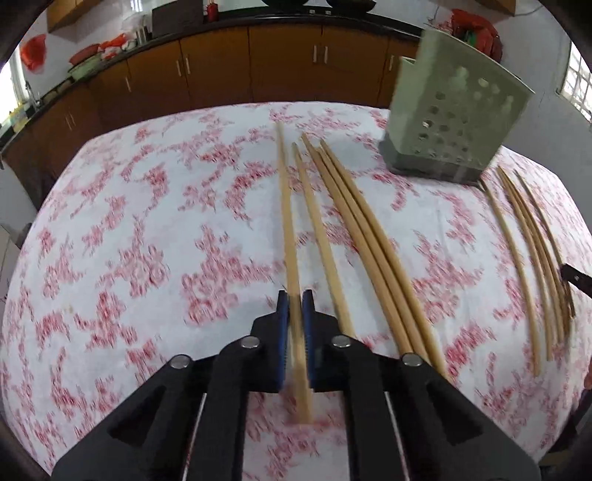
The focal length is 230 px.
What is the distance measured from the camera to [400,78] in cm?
15.0

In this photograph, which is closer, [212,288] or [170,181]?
[212,288]

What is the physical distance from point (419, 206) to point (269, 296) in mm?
145

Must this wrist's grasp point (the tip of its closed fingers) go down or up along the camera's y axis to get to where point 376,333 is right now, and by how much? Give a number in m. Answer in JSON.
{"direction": "down", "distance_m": 0.020}

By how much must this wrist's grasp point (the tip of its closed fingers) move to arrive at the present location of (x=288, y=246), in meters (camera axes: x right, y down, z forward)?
(-0.004, -0.031, 0.020)

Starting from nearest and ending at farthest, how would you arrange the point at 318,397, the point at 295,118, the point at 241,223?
the point at 318,397 < the point at 241,223 < the point at 295,118

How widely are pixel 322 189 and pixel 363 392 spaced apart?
0.509 feet

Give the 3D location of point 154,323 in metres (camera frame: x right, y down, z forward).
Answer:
(-0.089, 0.052, 0.117)

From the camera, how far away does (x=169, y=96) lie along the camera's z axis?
1034 mm

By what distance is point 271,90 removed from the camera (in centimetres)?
111.8

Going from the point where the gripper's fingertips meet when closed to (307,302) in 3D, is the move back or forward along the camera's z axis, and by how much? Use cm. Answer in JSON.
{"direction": "back", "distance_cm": 1.9}

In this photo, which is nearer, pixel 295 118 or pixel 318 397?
pixel 318 397

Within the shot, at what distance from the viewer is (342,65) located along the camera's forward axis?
38.61 inches

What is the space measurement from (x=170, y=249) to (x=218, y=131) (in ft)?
0.502

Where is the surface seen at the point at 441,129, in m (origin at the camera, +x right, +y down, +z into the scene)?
(0.129, -0.097, 0.153)

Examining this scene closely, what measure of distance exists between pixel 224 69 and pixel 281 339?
4.529ft

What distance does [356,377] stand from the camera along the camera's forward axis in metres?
0.060

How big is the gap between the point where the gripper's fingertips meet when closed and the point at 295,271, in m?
0.018

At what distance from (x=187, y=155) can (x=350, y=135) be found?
0.589ft

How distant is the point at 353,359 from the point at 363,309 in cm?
6.4

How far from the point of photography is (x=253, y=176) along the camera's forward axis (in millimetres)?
189

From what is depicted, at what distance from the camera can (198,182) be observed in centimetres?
18.6

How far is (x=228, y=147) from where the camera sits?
0.695 feet

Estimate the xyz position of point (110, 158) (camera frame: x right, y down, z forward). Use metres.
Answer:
(-0.251, -0.111, 0.219)

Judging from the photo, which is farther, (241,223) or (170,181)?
(170,181)

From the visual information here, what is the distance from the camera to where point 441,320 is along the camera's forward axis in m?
0.122

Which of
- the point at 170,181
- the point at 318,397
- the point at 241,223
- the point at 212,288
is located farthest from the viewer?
the point at 170,181
